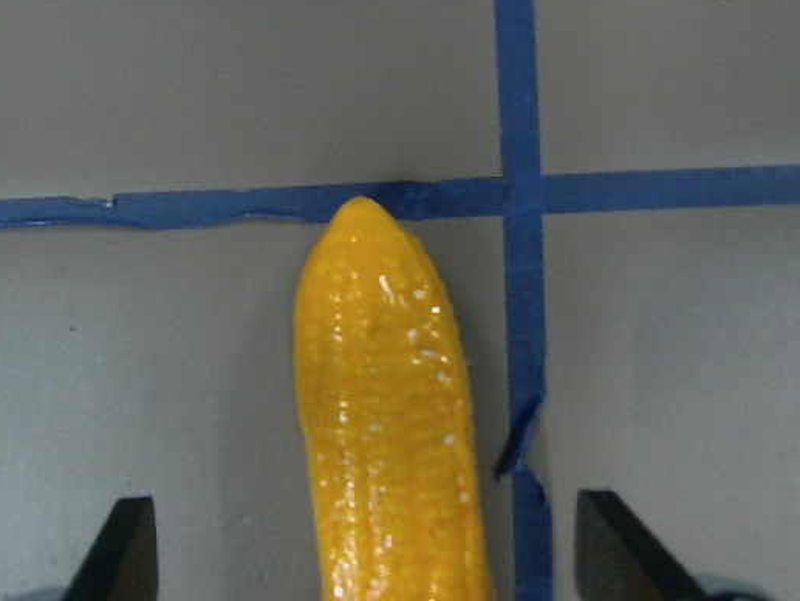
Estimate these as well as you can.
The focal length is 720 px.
the corn offset from gripper (L/R):
right 0.4 cm
the corn up/down from approach axis (gripper frame):
up 3.3 cm
